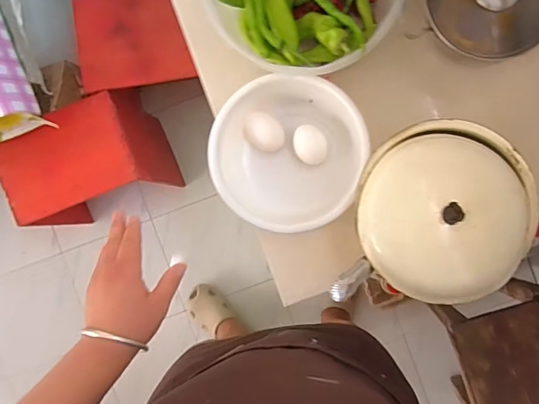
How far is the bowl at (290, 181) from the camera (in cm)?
56.2
